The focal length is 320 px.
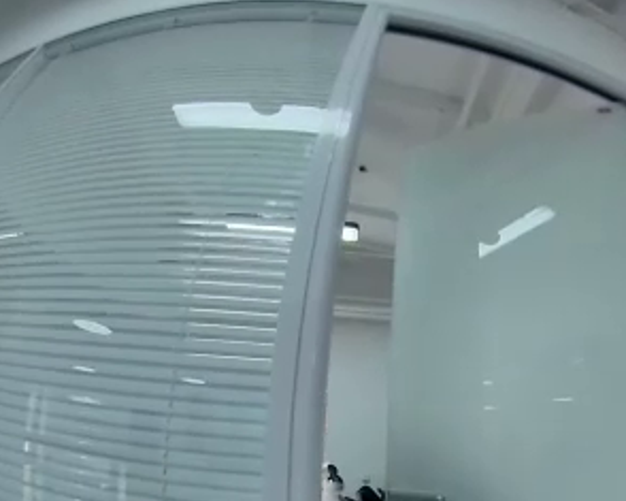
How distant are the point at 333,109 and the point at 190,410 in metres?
0.61

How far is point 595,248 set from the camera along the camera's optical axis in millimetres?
610

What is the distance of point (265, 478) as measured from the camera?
35.6cm

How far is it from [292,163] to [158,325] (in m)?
0.35

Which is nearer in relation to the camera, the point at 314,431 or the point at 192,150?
the point at 314,431

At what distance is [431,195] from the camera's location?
1123 millimetres

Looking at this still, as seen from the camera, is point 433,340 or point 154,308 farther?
point 433,340

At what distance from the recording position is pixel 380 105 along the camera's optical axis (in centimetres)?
242.3

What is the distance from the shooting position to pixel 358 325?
354.1 cm

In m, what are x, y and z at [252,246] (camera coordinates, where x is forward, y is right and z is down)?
(0.546, -0.095, -0.008)

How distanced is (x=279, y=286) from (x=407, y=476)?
63.4 centimetres

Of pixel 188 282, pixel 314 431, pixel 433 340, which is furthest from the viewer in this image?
pixel 433 340

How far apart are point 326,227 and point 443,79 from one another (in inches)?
84.08

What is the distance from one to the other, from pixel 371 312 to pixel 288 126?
3.09 metres

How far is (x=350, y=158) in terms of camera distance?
0.63 m

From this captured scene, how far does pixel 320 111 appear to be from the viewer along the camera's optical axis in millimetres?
702

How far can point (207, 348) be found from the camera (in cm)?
46.8

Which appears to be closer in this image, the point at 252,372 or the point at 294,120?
the point at 252,372

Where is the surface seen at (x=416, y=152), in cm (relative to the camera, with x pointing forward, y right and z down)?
(132.3, 39.5, -41.7)

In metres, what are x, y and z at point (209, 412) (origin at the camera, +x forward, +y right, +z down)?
(0.423, -0.154, 0.209)

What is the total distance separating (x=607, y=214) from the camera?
2.050 ft

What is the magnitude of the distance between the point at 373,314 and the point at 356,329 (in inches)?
10.07

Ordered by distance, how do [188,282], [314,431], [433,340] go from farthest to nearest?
[433,340] → [188,282] → [314,431]
